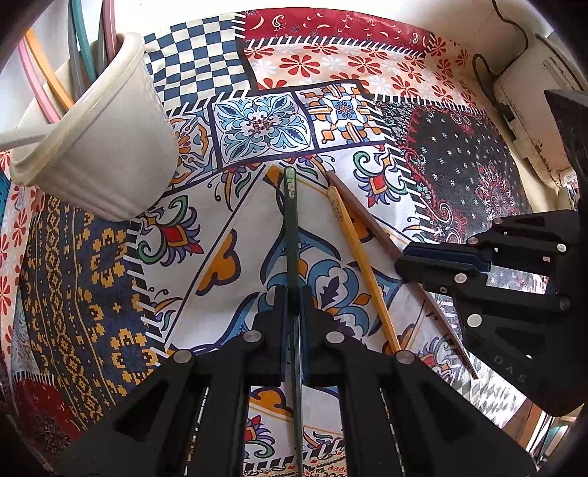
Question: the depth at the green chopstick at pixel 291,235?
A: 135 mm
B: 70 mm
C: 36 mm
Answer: A

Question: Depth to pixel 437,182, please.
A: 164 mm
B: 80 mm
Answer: A

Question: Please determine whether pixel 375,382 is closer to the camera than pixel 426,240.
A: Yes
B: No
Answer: A

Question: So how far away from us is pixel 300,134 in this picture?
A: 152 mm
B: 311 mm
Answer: A

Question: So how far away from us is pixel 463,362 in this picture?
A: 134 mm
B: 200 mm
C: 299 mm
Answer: A

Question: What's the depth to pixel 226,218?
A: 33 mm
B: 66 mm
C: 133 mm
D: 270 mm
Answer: C

